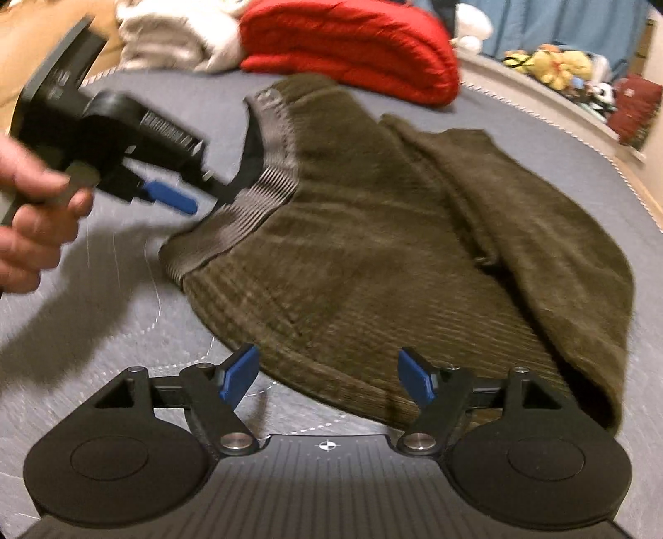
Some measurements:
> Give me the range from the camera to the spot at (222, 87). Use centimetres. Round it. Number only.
60
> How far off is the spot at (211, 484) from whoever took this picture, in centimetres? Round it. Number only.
4
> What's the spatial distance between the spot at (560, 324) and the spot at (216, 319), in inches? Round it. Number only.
11
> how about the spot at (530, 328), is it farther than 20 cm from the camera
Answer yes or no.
yes
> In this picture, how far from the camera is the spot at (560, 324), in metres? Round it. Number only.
0.22
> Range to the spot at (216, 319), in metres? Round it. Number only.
0.21
